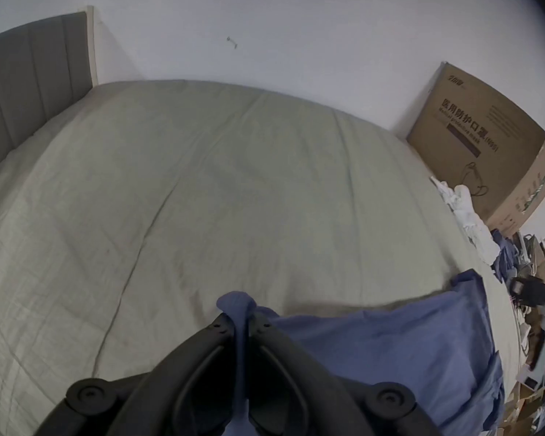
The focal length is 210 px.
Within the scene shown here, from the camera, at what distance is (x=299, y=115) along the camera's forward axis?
0.58 m

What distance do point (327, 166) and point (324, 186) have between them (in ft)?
0.25

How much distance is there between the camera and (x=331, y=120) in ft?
2.12

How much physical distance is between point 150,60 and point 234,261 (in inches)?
34.25

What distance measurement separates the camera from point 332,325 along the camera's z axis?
7.71 inches

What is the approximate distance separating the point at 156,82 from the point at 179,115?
390 millimetres

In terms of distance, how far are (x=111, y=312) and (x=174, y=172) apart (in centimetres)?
21.9

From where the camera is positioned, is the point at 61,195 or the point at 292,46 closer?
the point at 61,195

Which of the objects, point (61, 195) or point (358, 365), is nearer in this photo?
point (358, 365)

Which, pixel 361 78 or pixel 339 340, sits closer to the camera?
pixel 339 340

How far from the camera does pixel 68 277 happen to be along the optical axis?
144 millimetres

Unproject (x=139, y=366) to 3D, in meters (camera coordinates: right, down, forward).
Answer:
(-0.113, 0.132, 0.125)

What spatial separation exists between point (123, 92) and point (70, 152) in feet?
1.28

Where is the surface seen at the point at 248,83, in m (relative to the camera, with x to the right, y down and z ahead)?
(-0.080, -0.536, 0.714)

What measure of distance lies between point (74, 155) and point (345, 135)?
2.250 ft

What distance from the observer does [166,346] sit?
0.15 meters

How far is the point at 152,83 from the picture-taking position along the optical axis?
584 mm

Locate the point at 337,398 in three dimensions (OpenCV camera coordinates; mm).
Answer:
(21, 51, 43)

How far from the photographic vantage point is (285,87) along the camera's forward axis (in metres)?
0.74

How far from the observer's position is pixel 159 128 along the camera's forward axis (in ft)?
1.19

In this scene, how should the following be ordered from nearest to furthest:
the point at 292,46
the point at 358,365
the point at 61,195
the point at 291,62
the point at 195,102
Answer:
the point at 358,365, the point at 61,195, the point at 195,102, the point at 292,46, the point at 291,62

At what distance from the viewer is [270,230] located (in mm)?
266

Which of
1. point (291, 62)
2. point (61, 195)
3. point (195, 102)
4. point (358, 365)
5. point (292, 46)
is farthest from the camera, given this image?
point (291, 62)
